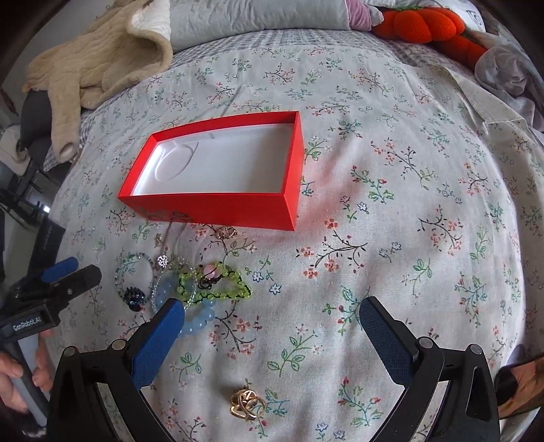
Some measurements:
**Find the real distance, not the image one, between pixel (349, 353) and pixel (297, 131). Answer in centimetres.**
approximately 18.2 cm

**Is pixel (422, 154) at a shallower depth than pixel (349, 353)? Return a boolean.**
false

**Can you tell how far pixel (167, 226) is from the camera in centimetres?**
approximately 21.4 cm

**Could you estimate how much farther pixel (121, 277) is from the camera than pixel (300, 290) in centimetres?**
approximately 3.8 cm

